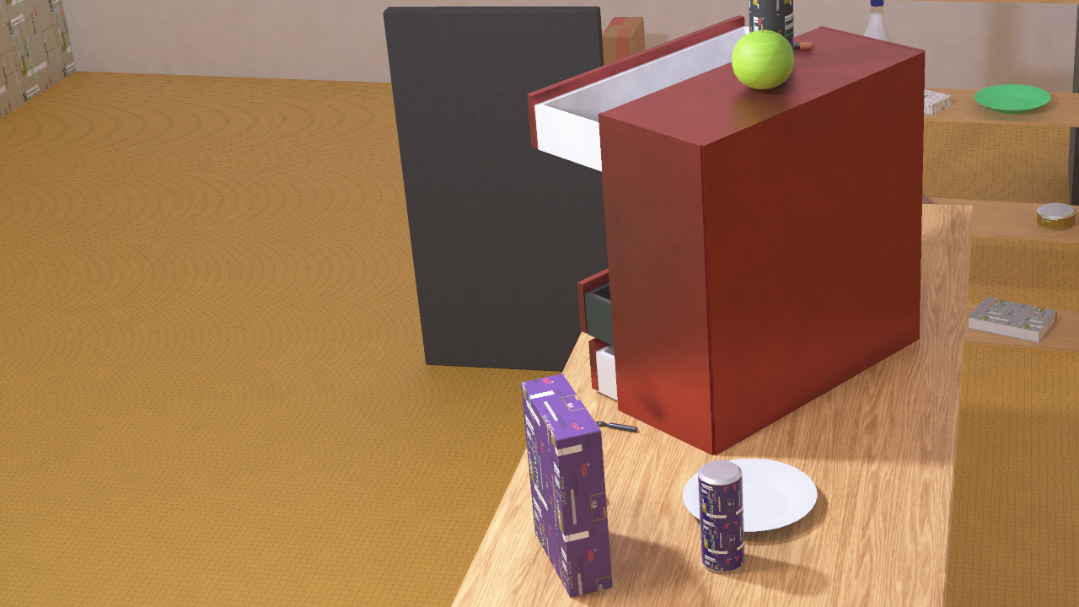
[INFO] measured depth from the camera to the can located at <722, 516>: 2.11m
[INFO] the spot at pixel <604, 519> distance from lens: 2.10m
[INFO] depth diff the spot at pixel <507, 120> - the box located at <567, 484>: 1.85m
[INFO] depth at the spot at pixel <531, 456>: 2.19m
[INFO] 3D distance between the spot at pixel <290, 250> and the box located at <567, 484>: 2.98m
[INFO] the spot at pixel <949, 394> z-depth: 2.50m
